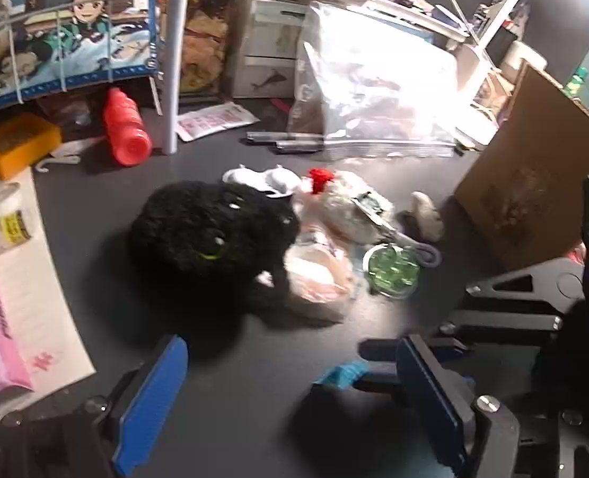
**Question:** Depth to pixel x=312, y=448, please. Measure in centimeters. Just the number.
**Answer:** 15.2

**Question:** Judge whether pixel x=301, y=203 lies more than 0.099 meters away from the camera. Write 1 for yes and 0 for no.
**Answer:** 1

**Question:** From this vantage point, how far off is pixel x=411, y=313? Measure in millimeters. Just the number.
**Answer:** 225

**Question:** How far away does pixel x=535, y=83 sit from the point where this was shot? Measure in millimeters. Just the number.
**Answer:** 198

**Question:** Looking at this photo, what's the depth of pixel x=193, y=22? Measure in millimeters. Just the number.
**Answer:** 256

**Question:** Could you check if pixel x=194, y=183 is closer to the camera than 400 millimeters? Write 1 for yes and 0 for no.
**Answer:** 1

